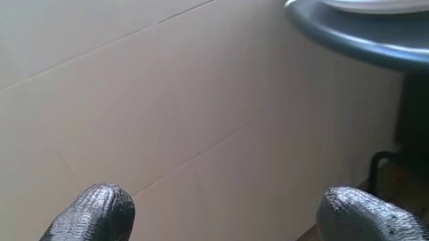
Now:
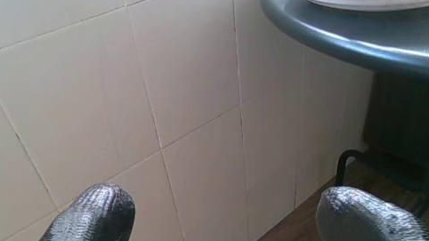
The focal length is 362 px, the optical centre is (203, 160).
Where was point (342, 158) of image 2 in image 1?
[374, 160]
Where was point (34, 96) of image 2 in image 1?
[73, 113]
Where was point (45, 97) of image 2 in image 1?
[83, 113]
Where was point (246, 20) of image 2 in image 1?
[270, 28]
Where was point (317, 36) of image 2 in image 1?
[342, 41]
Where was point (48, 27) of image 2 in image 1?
[84, 48]
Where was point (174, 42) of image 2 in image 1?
[202, 54]
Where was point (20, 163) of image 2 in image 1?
[61, 176]
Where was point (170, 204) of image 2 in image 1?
[202, 211]
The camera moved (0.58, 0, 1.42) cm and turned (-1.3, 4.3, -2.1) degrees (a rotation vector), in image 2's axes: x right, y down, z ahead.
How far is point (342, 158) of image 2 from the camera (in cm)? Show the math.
Same point in image 1: (374, 160)
Lens distortion: small
Corrected for the turn = (374, 160) rotated by (1.3, -4.3, 2.1) degrees = (342, 157)
Parallax in y = 157 - 158 = -1 px, too small to triangulate
Depth ≈ 101.2 cm
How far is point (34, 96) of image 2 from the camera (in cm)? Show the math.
Same point in image 1: (73, 113)
Lens distortion: small
Corrected for the turn = (73, 113) rotated by (1.3, -4.3, 2.1) degrees = (43, 98)
Parallax in x = 43 - 34 = 9 px, too small to triangulate
Depth ≈ 45.6 cm
